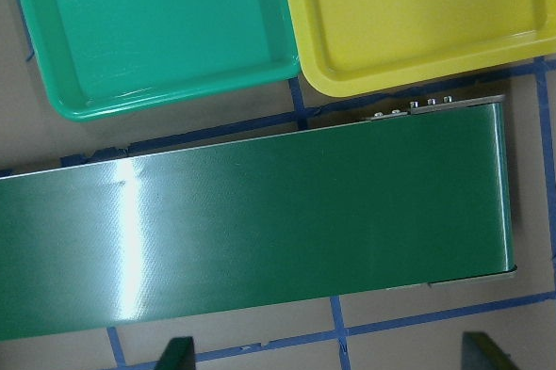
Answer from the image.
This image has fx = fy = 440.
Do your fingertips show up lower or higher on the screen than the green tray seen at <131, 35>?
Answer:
lower
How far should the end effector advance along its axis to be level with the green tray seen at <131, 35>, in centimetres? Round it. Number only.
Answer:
28
